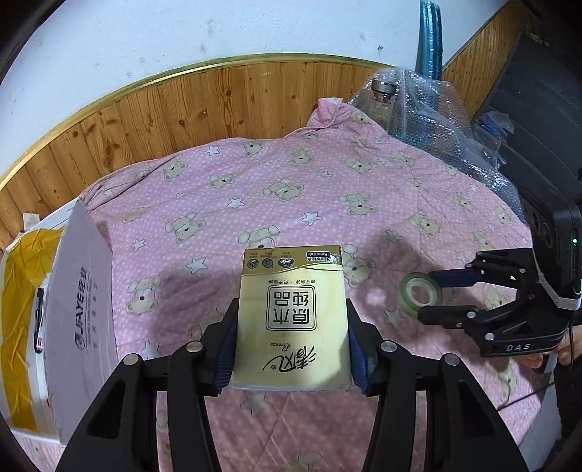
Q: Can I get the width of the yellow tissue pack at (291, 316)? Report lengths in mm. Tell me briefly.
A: 51 mm
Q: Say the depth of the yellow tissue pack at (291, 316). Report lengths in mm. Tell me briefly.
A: About 98 mm from the camera.
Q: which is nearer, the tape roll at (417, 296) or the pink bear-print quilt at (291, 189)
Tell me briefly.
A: The tape roll is the nearer one.
